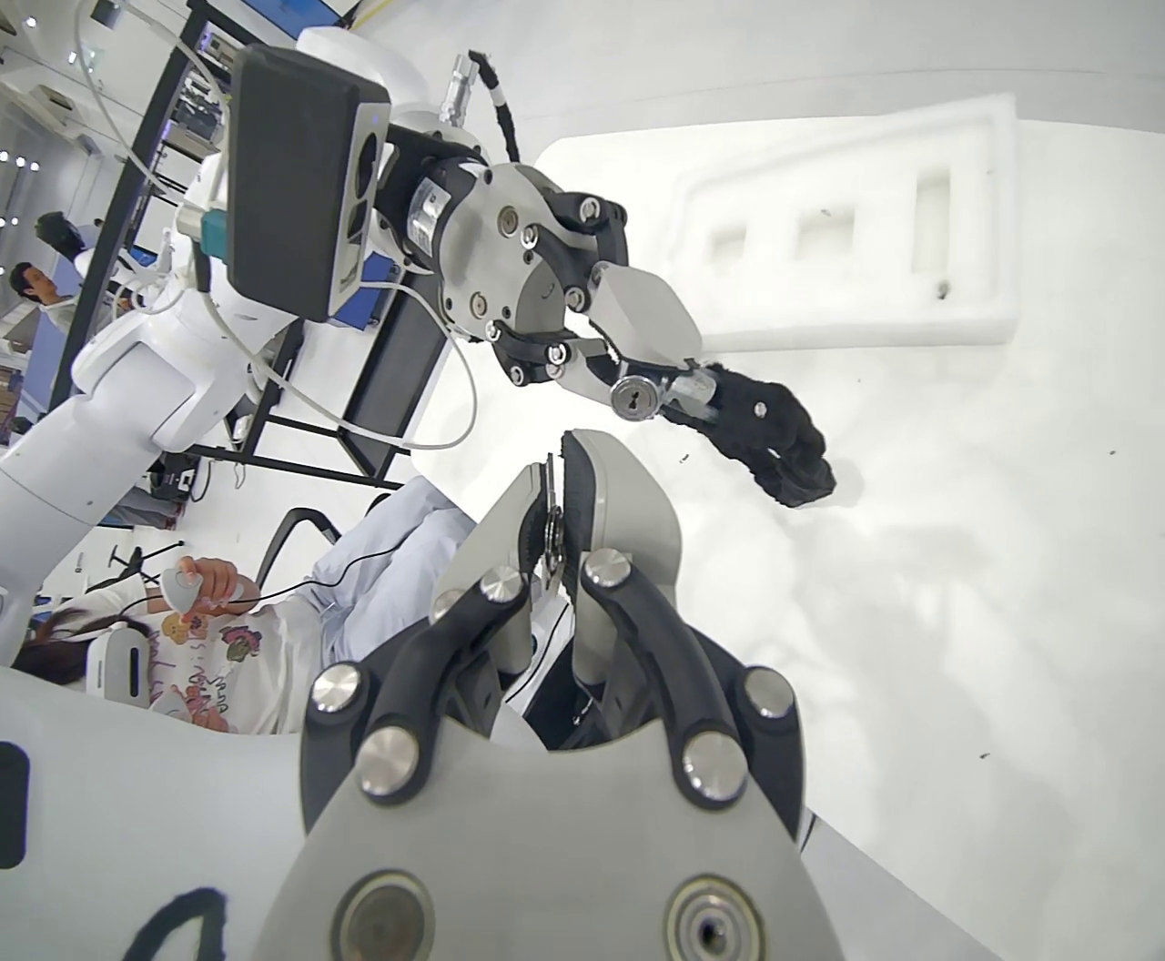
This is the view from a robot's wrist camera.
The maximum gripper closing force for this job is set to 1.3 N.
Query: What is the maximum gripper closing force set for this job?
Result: It is 1.3 N.
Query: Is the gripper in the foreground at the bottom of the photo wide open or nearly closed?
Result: The gripper in the foreground is nearly closed.
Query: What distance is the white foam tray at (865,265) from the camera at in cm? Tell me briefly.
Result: In camera coordinates, the white foam tray at (865,265) has a depth of 36.3 cm.
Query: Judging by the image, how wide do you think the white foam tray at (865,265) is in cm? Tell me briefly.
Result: The estimated width of the white foam tray at (865,265) is 31.2 cm.
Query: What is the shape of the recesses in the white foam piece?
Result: The recesses are rectangular.
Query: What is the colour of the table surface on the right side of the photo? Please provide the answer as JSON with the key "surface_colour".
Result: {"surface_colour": "white"}
